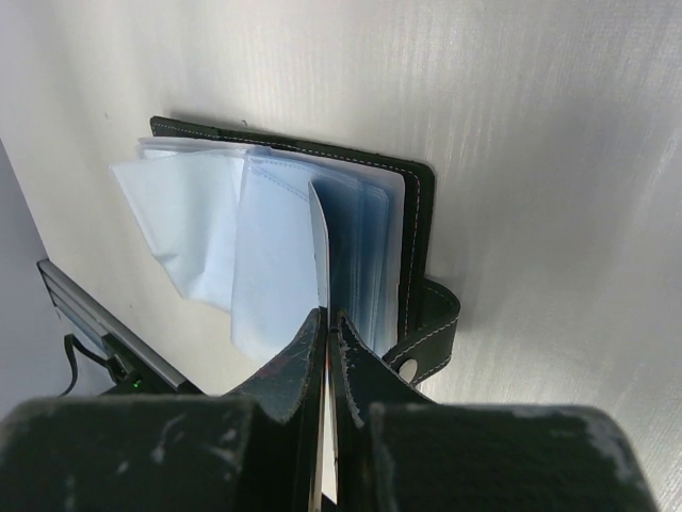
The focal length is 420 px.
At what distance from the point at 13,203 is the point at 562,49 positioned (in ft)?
2.157

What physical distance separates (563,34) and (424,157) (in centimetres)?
4.7

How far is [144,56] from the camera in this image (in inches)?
8.18

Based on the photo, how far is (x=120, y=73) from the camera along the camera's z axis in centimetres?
22.9

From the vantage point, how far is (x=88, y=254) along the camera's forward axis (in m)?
0.410

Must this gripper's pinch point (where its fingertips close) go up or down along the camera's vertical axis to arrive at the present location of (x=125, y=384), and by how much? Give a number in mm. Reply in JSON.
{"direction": "down", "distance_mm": 105}

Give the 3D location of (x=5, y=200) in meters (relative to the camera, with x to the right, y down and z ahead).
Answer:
(-0.435, -0.077, 0.535)

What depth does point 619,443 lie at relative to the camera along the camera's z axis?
32mm

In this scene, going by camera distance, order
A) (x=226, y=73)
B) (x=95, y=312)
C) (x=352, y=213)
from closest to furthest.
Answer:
(x=352, y=213) → (x=226, y=73) → (x=95, y=312)

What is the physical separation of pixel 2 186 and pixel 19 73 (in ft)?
0.865

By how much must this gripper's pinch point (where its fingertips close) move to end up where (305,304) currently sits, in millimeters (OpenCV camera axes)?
(-12, -1, 33)

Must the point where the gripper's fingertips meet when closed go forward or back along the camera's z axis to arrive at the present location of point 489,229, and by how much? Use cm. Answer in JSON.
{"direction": "back", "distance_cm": 2.5}

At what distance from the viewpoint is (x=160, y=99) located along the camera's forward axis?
0.214 m

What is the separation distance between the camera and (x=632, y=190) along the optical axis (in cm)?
9.7

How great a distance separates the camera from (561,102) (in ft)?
0.325

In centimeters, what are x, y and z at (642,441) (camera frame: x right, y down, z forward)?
(8.7, 5.2, 11.9)

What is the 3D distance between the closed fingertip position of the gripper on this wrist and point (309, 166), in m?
0.055

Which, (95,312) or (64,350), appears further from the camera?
(64,350)

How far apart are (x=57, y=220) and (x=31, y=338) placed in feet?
0.948

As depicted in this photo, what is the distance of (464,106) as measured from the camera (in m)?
0.115

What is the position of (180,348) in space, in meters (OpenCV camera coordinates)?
(-0.132, 0.073, 0.343)

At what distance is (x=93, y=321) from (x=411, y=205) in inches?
19.00

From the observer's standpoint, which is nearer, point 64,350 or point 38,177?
point 38,177

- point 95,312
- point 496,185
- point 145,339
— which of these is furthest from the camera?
point 95,312

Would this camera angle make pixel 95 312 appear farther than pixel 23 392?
No

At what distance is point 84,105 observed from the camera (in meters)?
0.278

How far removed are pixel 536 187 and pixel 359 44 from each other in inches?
2.68
